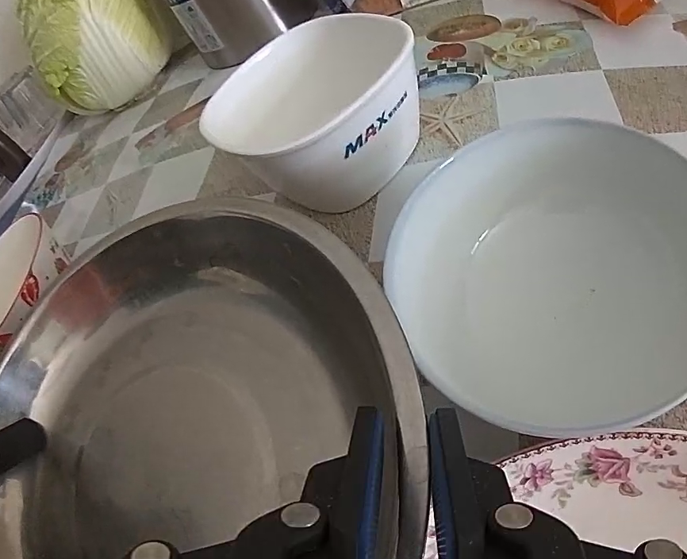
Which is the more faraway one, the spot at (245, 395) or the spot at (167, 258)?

spot at (167, 258)

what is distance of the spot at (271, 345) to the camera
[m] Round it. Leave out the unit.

0.18

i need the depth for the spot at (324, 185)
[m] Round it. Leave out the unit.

0.23

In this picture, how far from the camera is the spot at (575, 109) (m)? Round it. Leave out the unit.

0.23

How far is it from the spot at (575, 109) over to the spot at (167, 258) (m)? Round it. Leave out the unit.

0.22

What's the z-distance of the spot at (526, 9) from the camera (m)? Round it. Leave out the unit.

0.30

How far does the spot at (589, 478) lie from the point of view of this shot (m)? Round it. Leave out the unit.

0.13

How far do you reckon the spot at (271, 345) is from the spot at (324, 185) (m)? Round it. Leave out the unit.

0.09

